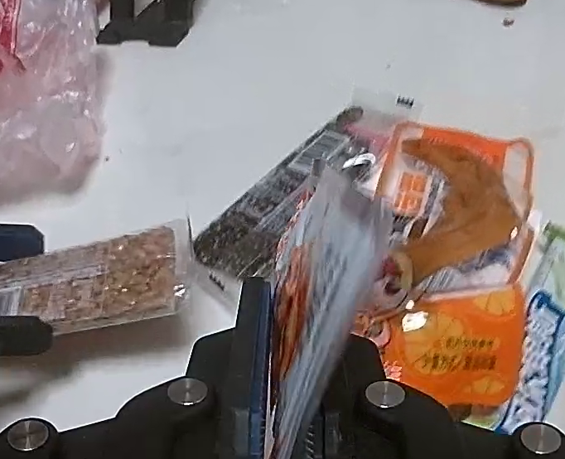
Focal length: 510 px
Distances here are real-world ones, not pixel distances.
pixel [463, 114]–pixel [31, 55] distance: 0.262 m
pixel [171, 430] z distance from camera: 0.074 m
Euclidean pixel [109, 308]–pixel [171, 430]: 0.114 m
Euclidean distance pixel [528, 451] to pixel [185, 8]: 0.388 m
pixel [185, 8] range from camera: 0.373 m
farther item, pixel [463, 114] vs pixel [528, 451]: Pixel [463, 114]
